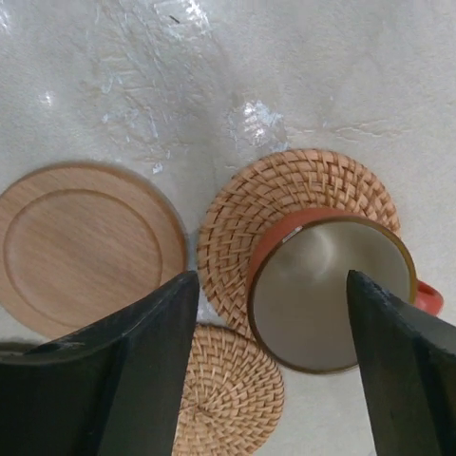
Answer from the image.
Want the orange-tan cup farther from the image centre? Push it from which side, left or right? Return JSON. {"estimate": "left"}
Taking max over x of the image's centre point and the orange-tan cup, which would be picked, the centre or the object? Return JSON. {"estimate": "the object"}
